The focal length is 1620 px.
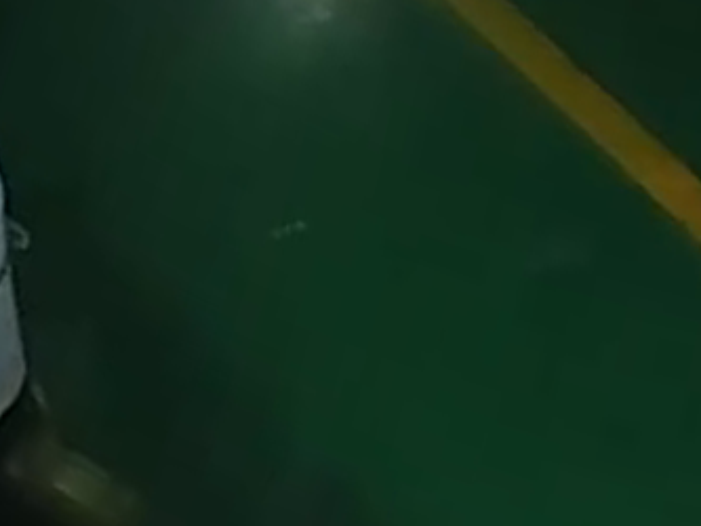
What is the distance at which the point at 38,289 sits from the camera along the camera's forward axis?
1.56 meters

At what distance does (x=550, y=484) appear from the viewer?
155.4 centimetres

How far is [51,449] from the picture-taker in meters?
0.85

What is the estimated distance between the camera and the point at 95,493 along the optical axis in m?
0.86

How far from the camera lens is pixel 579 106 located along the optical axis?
208.3 centimetres

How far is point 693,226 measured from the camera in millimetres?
1859
